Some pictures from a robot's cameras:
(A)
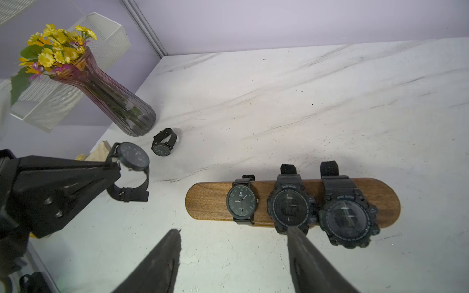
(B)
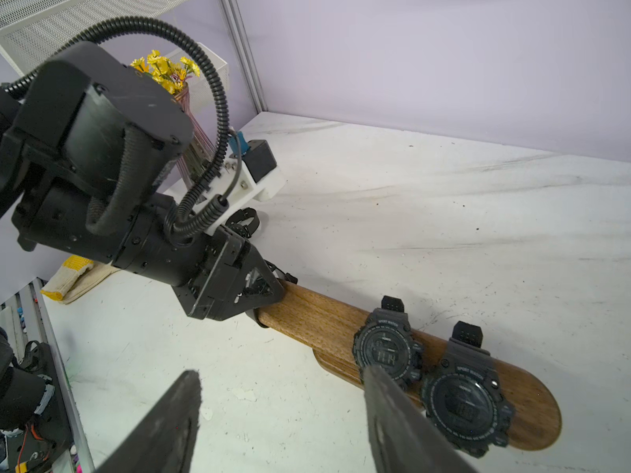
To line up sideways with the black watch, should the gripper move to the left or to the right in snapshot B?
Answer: Right.
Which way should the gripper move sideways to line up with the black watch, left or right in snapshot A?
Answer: Left.
